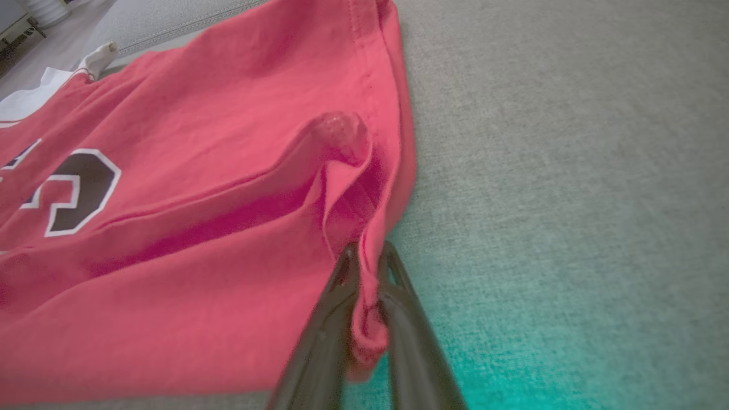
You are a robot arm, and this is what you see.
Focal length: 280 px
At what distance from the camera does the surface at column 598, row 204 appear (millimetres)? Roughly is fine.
99 millimeters
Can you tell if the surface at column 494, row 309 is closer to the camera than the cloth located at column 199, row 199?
yes
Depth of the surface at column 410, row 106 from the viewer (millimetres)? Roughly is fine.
132 millimeters
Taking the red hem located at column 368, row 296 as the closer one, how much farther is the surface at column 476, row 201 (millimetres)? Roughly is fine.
27 millimeters
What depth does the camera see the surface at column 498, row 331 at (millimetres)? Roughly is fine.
85 millimeters
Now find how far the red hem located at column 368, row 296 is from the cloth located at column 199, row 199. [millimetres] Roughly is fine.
84 millimeters
